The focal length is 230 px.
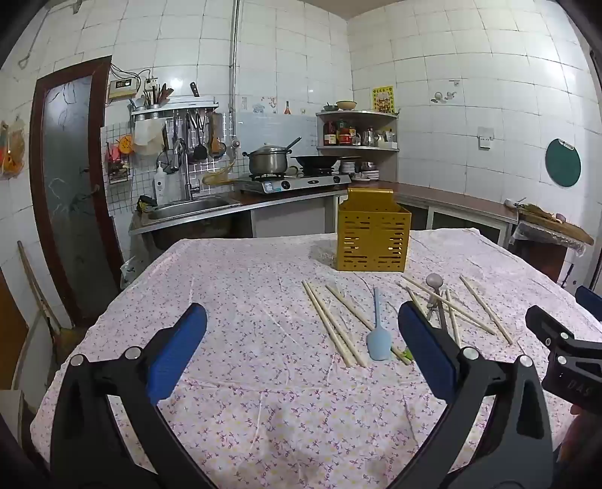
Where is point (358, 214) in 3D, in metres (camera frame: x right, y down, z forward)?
(0.113, -0.050, 0.446)

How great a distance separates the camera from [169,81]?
3.622ft

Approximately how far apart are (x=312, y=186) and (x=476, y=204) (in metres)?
1.090

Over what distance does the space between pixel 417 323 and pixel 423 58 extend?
2309mm

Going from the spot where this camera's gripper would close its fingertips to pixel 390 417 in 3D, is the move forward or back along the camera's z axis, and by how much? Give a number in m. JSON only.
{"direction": "forward", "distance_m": 0.042}

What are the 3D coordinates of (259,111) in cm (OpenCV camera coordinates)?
(-31.6, -99.4, 158.0)

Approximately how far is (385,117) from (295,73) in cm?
89.5

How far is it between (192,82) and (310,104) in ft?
3.459

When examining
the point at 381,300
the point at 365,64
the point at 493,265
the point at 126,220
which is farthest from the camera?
the point at 365,64

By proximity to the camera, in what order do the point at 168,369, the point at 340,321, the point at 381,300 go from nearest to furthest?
the point at 168,369 < the point at 340,321 < the point at 381,300

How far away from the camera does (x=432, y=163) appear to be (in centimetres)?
167.6

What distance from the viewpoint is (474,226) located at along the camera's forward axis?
1.063 meters

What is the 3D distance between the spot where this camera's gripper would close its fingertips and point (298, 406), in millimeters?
154

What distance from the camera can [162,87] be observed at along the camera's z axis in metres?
1.080

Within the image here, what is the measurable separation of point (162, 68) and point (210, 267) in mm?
1515

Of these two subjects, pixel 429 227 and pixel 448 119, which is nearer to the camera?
pixel 429 227

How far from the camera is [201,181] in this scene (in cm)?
141.9

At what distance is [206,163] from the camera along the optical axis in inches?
55.94

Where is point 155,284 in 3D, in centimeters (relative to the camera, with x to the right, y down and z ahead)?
(-30.5, 9.4, 41.4)

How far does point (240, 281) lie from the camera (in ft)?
1.479

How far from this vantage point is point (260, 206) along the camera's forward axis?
1155mm

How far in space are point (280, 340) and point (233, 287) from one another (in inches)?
6.68

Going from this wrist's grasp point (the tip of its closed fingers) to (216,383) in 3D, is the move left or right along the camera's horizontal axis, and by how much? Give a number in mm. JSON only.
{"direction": "left", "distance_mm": 98}

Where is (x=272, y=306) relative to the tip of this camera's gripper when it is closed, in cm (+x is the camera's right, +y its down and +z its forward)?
(-4.7, 7.4, 24.3)

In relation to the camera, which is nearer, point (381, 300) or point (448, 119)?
point (381, 300)

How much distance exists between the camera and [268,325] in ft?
1.083

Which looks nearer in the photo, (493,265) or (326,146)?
(493,265)
